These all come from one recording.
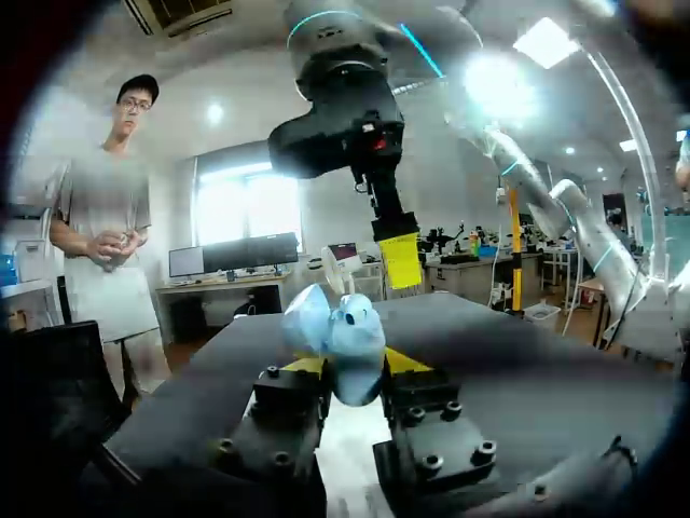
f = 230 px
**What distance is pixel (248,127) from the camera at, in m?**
2.14 m

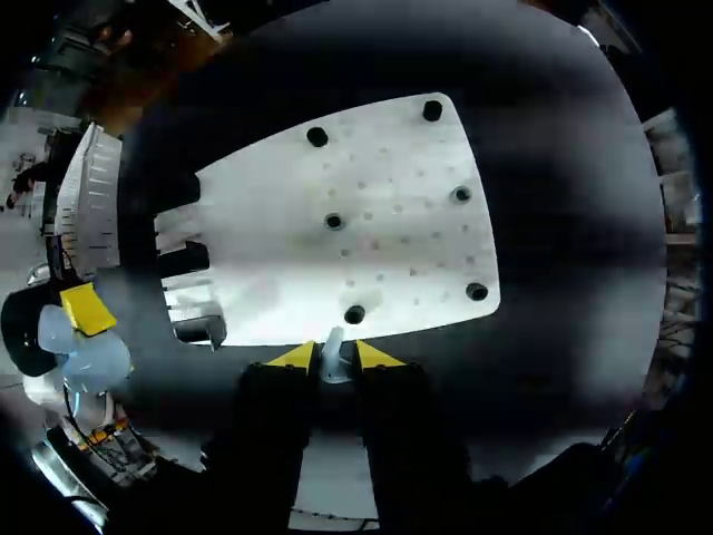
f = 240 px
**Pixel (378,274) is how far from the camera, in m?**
0.15 m

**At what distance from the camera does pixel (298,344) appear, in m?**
0.17 m

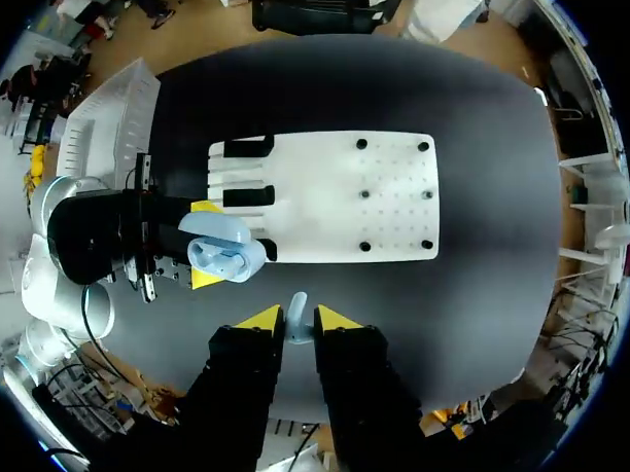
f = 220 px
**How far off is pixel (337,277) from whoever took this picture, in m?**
0.27 m

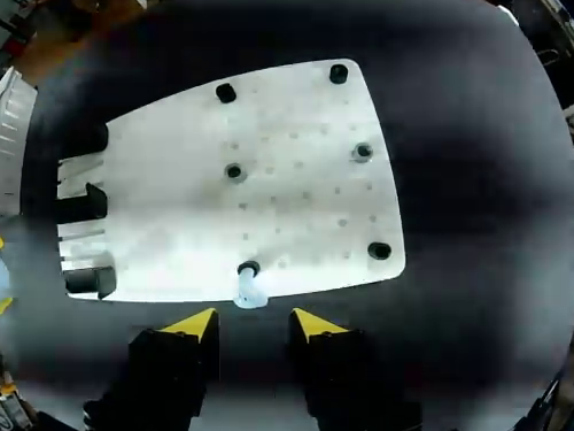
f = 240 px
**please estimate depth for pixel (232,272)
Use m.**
0.15 m

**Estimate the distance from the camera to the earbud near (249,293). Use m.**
0.12 m

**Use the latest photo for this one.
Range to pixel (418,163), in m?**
0.15 m

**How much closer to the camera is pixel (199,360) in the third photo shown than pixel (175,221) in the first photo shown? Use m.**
2.04 m

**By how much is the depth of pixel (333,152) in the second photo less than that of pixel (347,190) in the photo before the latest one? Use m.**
0.10 m

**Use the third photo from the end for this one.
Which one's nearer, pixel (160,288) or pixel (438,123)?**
Pixel (438,123)

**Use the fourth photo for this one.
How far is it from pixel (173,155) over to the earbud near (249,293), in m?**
0.11 m

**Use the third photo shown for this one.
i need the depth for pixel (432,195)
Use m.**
0.23 m

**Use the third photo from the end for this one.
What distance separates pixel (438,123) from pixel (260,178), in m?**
0.13 m

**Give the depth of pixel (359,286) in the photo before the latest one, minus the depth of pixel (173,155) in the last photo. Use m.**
0.11 m

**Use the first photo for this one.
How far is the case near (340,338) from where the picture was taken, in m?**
0.09 m

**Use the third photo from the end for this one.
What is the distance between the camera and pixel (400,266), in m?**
0.15 m

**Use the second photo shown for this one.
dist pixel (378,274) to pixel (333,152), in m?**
0.09 m

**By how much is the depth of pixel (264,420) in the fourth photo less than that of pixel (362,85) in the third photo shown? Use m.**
0.09 m

